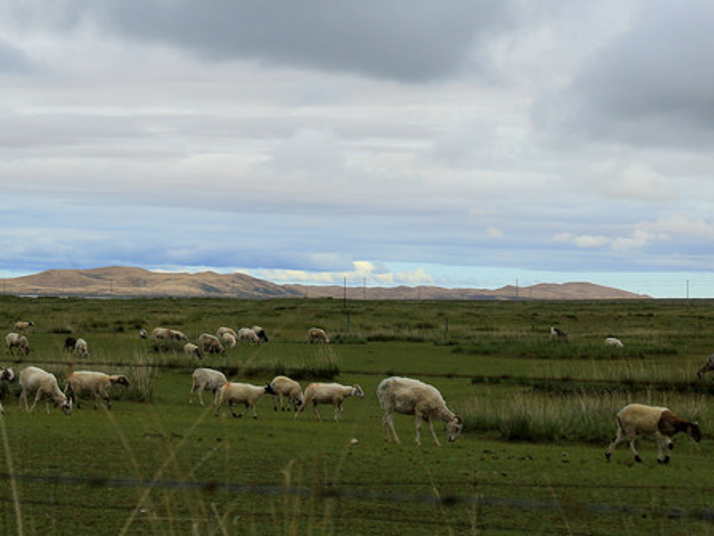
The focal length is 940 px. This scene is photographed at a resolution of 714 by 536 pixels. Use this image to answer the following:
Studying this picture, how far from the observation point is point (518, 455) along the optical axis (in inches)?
531

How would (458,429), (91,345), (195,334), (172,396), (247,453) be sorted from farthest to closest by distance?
(195,334) → (91,345) → (172,396) → (458,429) → (247,453)

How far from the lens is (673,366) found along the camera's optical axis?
3191cm

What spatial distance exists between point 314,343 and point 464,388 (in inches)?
609

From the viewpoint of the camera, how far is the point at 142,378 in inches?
815

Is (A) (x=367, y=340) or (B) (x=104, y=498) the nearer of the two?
(B) (x=104, y=498)

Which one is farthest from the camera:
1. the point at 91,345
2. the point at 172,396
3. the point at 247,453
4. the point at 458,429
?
the point at 91,345

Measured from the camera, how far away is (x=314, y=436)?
14955 millimetres

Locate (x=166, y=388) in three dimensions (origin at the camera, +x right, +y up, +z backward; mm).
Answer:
(-4669, -2952, -22958)

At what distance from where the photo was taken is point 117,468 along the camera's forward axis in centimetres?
1016

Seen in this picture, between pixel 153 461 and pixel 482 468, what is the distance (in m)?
4.10

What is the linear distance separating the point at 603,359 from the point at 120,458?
82.7 ft

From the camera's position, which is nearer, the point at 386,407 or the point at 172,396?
the point at 386,407

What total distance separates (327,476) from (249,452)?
223cm

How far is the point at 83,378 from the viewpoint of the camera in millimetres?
18182

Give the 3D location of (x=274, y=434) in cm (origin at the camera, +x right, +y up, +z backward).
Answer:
(-131, -265, -1500)

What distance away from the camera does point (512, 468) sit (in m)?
12.1

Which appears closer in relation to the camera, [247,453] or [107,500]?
[107,500]

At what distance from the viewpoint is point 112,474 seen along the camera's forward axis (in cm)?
976

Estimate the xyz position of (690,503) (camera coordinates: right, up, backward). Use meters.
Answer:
(3.44, -2.43, -9.96)

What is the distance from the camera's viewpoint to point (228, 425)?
16.2 meters

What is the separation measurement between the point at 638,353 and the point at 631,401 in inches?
642

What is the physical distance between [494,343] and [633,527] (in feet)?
97.4
